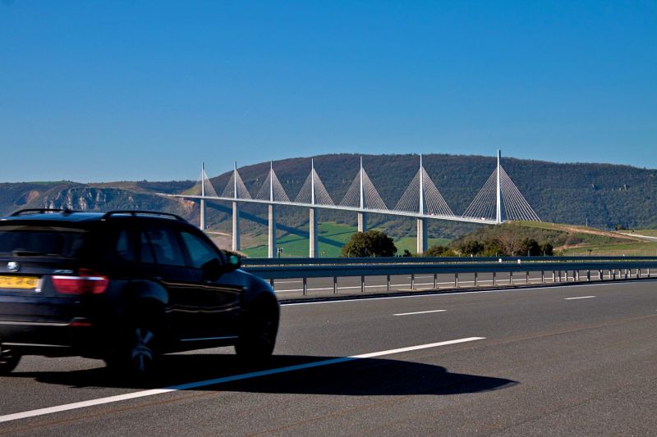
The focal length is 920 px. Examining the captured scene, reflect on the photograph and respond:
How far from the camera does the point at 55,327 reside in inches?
302

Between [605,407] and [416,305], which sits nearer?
[605,407]

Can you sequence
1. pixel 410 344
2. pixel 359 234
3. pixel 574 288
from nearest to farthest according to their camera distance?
pixel 410 344
pixel 574 288
pixel 359 234

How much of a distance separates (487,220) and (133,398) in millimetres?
70453

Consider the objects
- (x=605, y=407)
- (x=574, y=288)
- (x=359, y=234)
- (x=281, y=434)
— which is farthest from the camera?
(x=359, y=234)

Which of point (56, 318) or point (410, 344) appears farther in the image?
point (410, 344)

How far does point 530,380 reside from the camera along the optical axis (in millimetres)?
8906

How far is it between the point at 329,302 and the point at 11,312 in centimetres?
1240

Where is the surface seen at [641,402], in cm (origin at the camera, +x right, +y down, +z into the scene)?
(267, 158, 785)

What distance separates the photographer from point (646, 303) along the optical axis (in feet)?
66.3

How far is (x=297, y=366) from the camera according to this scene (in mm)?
9656

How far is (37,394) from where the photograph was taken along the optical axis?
305 inches

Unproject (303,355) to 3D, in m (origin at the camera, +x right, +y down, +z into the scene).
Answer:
(-0.29, 1.59, 10.64)

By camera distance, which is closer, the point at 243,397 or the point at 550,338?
the point at 243,397

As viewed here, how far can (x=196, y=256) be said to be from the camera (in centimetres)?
919

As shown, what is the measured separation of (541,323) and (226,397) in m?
8.49

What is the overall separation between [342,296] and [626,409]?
1390cm

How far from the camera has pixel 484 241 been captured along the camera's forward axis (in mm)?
62625

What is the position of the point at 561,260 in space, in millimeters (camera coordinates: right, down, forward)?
(8846, 1591, 34969)

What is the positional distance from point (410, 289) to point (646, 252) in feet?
141

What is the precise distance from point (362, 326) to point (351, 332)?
90 cm

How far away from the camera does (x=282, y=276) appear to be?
20.8m

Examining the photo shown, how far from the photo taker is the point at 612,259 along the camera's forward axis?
3603 cm
